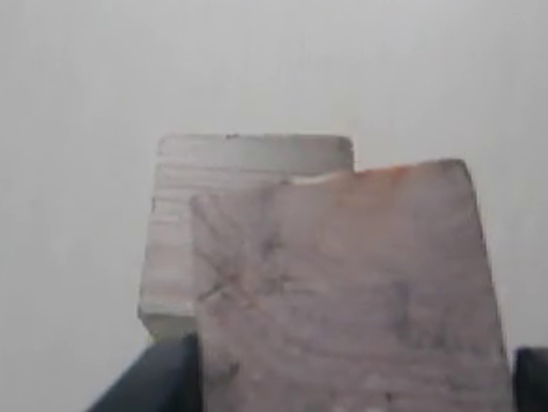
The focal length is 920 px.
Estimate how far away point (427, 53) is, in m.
0.467
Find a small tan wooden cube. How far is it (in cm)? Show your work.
Pixel: (412, 356)
Edge pixels: (202, 346), (495, 311)
Apparent span = √((495 - 202)² + (346 - 311)²) = 295 px
Actual span ≈ 3.7 cm
Depth = focal length × actual span / apparent span = 920 × 3.7 / 295 = 11.5 cm
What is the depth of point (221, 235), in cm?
12.1
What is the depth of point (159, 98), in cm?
45.6
